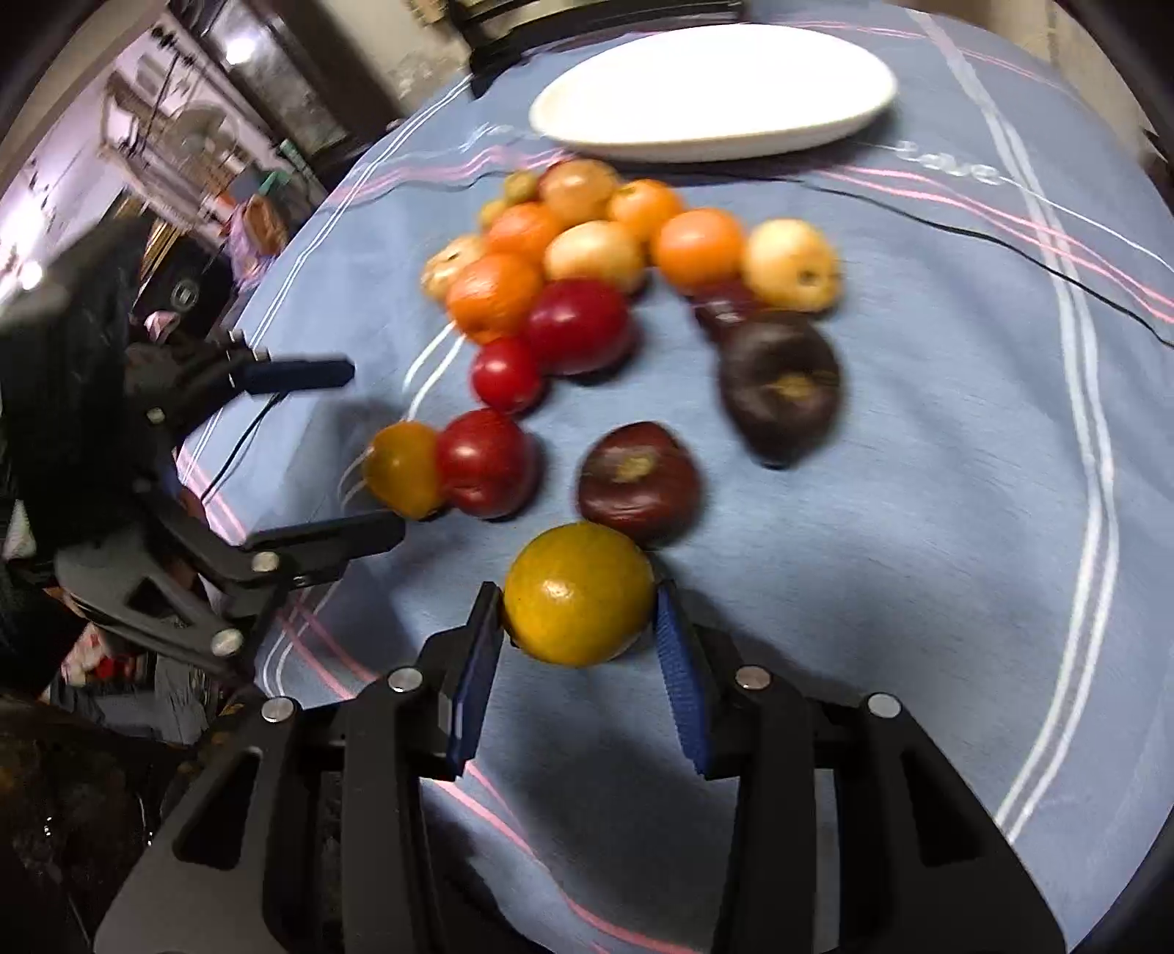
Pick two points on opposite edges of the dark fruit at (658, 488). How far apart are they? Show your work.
Physical span ≈ 3.9 cm
Edge pixels: (587, 455), (698, 507)
Apparent span = √((698 - 587)² + (507 - 455)²) = 123 px
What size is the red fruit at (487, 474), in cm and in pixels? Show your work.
Physical span ≈ 3.9 cm
Edge pixels: (487, 409), (487, 519)
Apparent span = 519 - 409 = 110 px
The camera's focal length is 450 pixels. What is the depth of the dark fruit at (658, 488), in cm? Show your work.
Distance = focal length · physical span / apparent span = 450 · 3.9 / 123 = 14.3 cm
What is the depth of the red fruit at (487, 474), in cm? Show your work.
Distance = focal length · physical span / apparent span = 450 · 3.9 / 110 = 16.0 cm
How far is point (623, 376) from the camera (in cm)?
17.5
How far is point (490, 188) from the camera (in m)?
0.27
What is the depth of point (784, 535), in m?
0.13
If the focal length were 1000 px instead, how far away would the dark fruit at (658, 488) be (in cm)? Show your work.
Distance = focal length · physical span / apparent span = 1000 · 3.9 / 123 = 31.7 cm
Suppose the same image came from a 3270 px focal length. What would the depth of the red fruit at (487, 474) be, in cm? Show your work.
Distance = focal length · physical span / apparent span = 3270 · 3.9 / 110 = 115.9 cm
